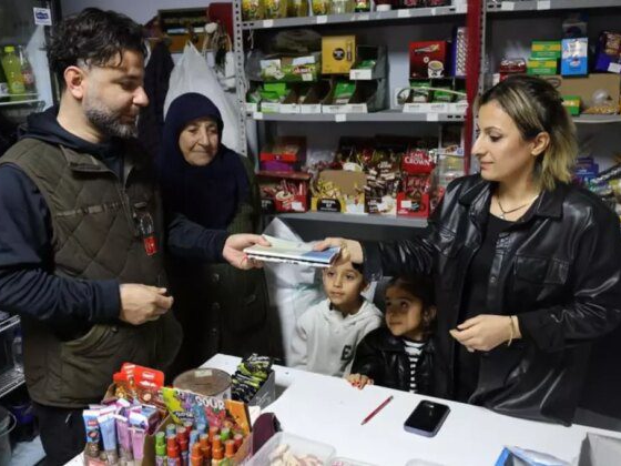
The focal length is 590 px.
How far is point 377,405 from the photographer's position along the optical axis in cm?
165

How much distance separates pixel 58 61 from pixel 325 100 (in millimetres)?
1460

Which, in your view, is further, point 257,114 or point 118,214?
point 257,114

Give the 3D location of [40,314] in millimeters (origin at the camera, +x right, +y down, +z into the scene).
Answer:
(-697, 210, 1509)

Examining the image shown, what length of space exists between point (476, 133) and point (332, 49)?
795 millimetres

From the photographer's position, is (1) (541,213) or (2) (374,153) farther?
(2) (374,153)

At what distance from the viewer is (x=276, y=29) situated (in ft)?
10.4

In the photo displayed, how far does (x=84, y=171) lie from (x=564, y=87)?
1.96 m

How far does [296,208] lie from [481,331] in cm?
151

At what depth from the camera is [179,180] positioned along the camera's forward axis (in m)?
2.62

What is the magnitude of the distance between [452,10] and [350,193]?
36.9 inches

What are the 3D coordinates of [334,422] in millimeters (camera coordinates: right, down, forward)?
(63, 501, 1578)

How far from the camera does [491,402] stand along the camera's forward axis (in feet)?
5.91

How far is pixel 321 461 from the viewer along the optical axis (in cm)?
130

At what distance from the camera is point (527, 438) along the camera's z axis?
1515 millimetres

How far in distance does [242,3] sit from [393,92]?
2.88 feet

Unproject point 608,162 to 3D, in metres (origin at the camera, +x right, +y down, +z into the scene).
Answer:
(1.38, -0.33, 2.80)

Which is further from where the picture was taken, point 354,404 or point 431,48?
point 431,48

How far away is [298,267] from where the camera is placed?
2853mm

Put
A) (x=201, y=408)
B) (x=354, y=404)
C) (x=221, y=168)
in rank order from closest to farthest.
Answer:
(x=201, y=408) < (x=354, y=404) < (x=221, y=168)

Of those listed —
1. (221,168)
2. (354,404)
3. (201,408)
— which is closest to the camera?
(201,408)

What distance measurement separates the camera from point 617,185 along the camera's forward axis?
2.55 metres

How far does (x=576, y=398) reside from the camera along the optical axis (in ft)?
5.94
